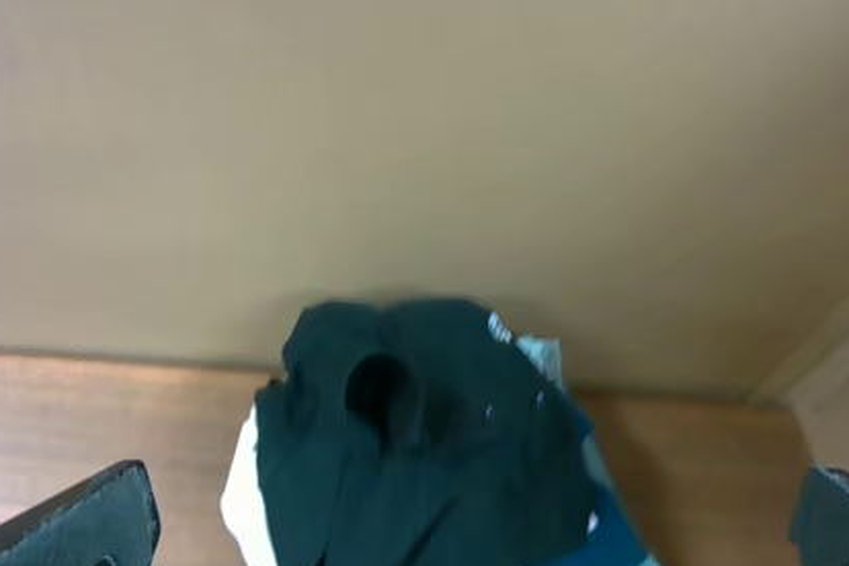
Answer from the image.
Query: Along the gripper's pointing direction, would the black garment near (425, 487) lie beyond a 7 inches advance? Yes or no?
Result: yes
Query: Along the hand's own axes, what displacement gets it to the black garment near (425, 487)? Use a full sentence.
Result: In the tool frame, the offset from the fingertips to the black garment near (425, 487) is 1.7 inches left, 9.4 inches down and 9.8 inches forward.
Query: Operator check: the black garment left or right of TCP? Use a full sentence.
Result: Aligning the TCP with the black garment requires a shift to the left.
